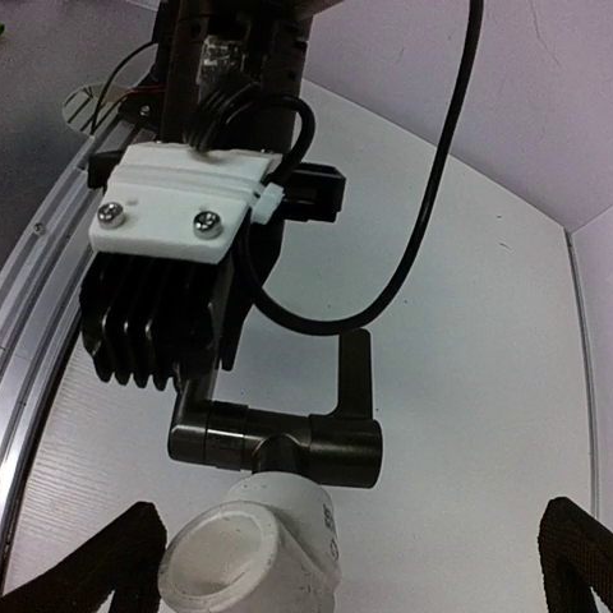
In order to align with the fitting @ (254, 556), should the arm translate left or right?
Left

